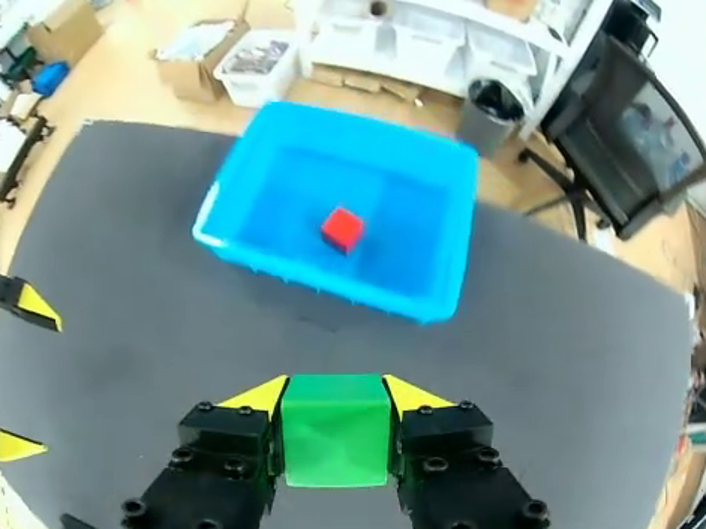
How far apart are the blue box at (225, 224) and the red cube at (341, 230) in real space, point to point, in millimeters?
About 112 mm apart.
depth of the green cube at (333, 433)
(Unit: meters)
Somewhere near 0.088 m.
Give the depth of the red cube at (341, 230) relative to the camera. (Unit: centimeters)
That's 28.6 cm.
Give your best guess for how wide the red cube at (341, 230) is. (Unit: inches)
Roughly 1.4 in.
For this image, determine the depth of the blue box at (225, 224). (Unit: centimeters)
Looks like 28.9 cm.
